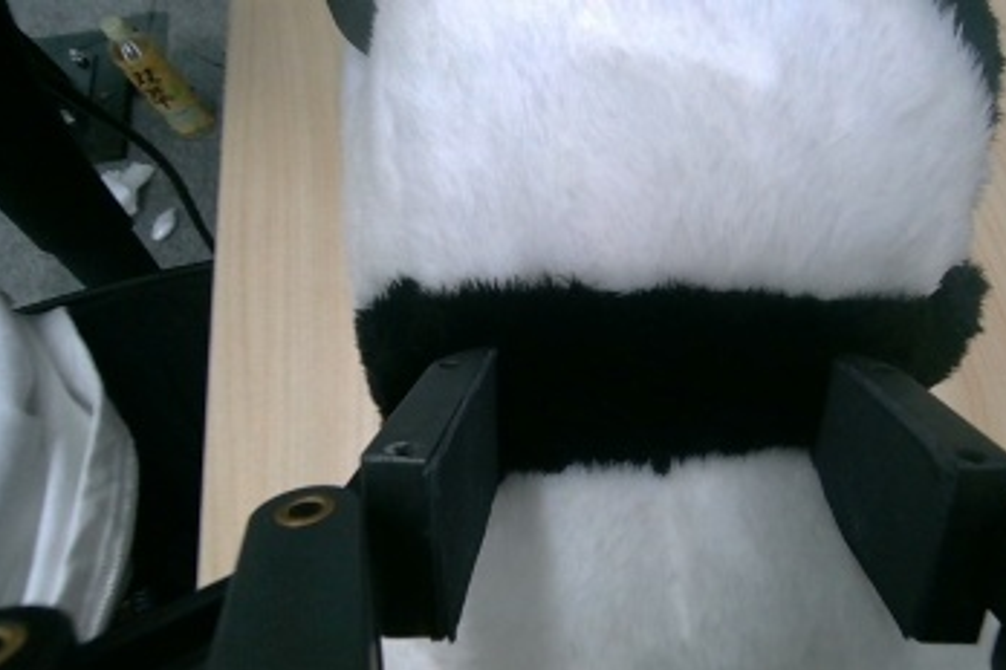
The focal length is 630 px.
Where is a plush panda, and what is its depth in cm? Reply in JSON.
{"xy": [666, 180], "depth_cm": 8.6}
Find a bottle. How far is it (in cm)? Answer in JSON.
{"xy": [154, 79], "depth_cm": 98.1}
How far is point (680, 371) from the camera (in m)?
0.095
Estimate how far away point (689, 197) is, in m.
0.087
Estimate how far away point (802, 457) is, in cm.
9.8
